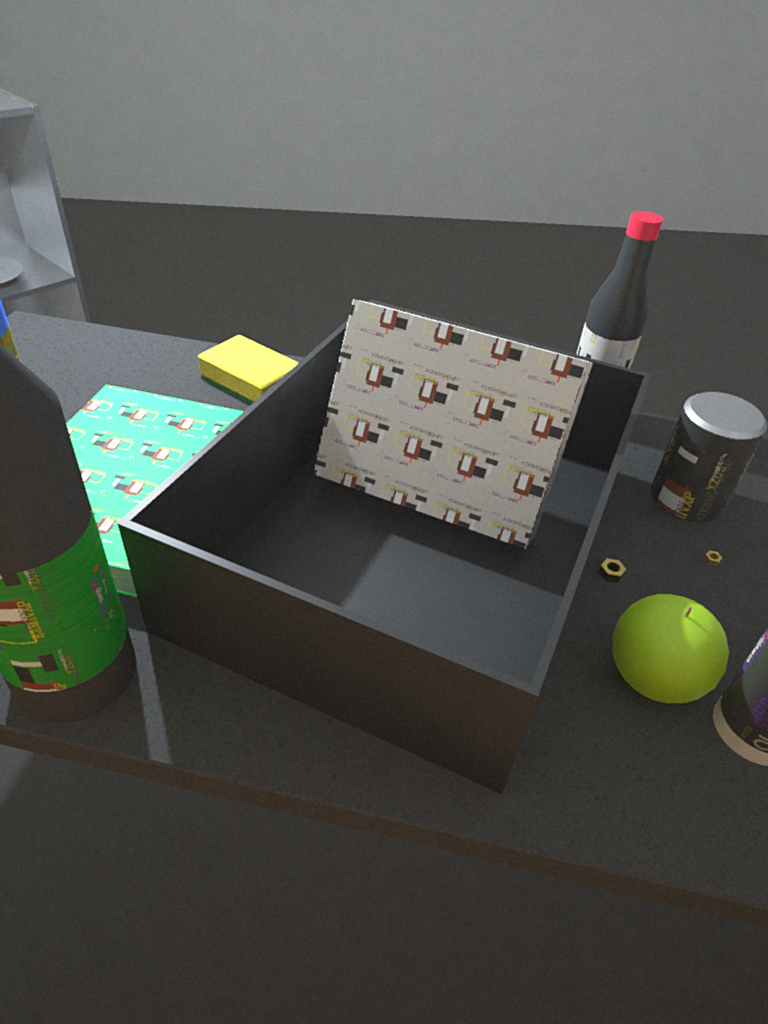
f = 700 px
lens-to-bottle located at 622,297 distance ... 70.6 cm
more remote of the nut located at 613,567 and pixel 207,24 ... pixel 207,24
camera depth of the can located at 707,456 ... 64.5 cm
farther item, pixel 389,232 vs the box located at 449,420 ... pixel 389,232
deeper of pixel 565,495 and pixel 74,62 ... pixel 74,62
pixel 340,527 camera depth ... 66.0 cm
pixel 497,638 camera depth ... 57.4 cm
